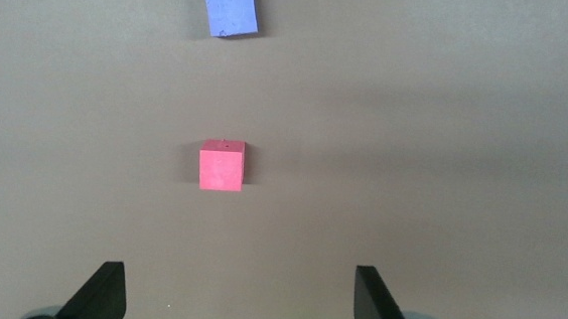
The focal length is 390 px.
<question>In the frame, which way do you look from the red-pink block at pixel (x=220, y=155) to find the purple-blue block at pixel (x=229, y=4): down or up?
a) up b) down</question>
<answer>a)</answer>
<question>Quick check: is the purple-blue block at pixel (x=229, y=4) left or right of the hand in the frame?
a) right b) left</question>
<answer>b)</answer>
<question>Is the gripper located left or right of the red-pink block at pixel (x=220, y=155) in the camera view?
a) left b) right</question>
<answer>b)</answer>
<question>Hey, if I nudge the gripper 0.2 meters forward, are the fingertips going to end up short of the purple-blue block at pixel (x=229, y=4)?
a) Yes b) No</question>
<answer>a)</answer>
